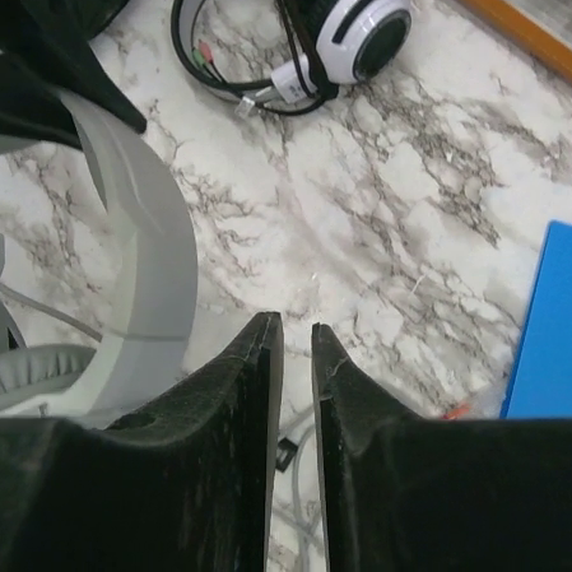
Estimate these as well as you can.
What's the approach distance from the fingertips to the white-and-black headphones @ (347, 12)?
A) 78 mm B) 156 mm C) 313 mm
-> C)
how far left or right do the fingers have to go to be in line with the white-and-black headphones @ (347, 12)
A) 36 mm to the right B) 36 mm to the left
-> A)
